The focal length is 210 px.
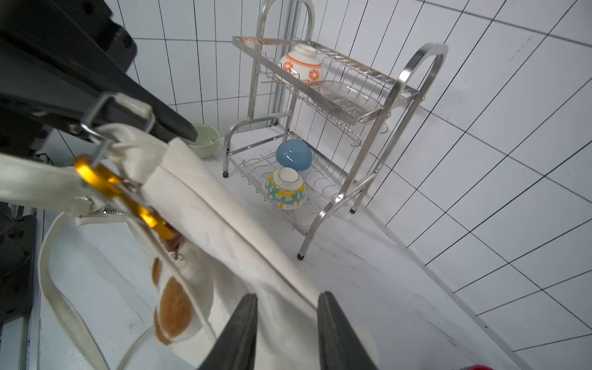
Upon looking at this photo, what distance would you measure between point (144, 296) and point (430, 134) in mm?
664

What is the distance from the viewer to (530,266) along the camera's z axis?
15.45 inches

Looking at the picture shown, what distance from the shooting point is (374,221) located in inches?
23.80

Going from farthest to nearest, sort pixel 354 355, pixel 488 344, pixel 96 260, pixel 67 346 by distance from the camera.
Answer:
pixel 488 344
pixel 96 260
pixel 67 346
pixel 354 355

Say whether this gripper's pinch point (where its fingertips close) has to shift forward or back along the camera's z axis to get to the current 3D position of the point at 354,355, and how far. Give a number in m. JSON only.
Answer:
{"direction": "back", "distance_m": 0.034}

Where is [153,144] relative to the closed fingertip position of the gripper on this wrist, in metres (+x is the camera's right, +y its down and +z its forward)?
(-0.063, -0.068, 0.002)

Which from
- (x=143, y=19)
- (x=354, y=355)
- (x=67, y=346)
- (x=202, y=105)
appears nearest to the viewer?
(x=354, y=355)

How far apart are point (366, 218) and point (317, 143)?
304 millimetres

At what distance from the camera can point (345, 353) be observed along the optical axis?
6.2 cm

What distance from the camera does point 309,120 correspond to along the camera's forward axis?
0.762 m

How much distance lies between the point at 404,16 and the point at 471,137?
27.4 cm

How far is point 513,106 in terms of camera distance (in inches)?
14.26

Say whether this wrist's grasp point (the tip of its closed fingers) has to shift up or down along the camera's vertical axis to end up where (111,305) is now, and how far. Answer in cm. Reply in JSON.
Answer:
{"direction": "down", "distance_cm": 14.3}

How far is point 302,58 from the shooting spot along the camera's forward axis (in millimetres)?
423

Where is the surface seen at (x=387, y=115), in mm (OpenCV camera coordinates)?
(145, -94, 300)

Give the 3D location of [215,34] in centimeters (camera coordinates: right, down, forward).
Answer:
(-20.6, -40.5, 59.6)

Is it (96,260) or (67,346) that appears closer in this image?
(67,346)

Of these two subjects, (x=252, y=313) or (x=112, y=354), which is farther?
(x=112, y=354)

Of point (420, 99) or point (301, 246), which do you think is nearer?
point (420, 99)

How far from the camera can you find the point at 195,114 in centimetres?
70.4

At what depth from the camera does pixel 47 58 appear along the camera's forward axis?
0.094m

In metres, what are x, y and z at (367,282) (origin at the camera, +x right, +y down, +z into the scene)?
(0.183, 0.207, 0.473)

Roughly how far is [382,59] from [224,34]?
1.475 ft

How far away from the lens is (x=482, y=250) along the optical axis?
1.475 ft

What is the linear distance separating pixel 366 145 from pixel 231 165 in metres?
0.438

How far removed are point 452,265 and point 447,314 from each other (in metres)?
0.107

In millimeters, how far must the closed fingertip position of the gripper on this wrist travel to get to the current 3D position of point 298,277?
12
